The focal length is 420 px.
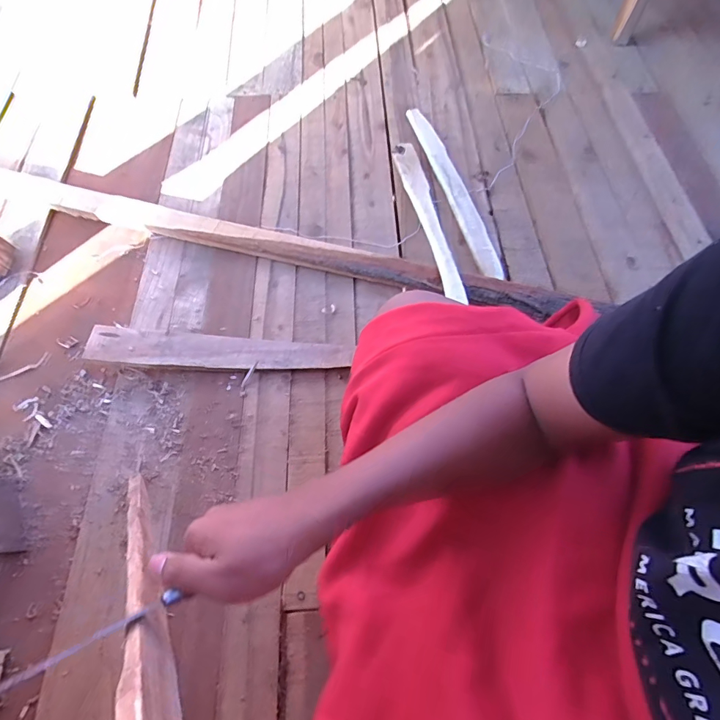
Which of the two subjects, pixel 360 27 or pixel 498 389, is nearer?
pixel 498 389

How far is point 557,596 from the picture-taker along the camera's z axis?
0.365 metres

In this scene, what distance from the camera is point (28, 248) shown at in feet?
2.511

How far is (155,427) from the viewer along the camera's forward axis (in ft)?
2.030

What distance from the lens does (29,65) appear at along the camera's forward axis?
0.993 m

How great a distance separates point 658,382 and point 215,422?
54.1 centimetres

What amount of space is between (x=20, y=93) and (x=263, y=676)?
1282 mm

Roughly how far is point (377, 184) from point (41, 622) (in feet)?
2.831

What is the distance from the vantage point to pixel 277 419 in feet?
2.035

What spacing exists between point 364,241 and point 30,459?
0.629 meters

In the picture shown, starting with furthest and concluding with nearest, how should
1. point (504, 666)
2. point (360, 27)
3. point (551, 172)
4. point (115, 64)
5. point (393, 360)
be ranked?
1. point (360, 27)
2. point (115, 64)
3. point (551, 172)
4. point (393, 360)
5. point (504, 666)

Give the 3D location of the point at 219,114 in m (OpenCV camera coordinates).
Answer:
(-0.320, -0.561, 0.951)

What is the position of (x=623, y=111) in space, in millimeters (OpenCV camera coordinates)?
(633, -597, 1000)

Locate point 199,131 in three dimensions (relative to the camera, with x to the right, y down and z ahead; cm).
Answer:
(-35.4, -50.4, 92.0)

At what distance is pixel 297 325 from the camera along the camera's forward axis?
2.284 ft

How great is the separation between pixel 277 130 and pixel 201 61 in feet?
1.158

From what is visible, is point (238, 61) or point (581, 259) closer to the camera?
point (581, 259)

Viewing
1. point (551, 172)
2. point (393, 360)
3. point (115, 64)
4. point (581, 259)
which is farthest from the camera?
point (115, 64)

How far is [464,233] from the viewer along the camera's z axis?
781 mm

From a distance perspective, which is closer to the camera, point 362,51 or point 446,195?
point 446,195

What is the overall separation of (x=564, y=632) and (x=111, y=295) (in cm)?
79.8

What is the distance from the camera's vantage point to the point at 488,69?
3.489ft

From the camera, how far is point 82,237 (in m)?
0.776
